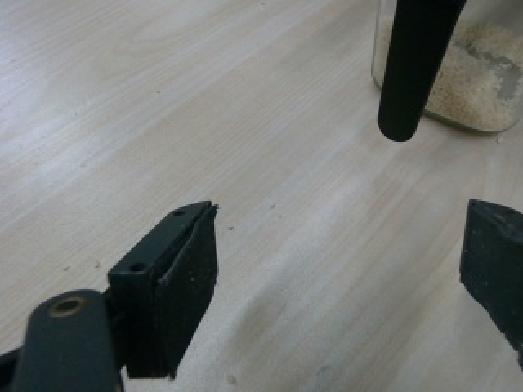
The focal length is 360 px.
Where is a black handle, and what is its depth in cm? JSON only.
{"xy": [425, 18], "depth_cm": 10.1}
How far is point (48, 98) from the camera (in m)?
0.185
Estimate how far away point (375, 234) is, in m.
0.137
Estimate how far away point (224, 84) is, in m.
0.187
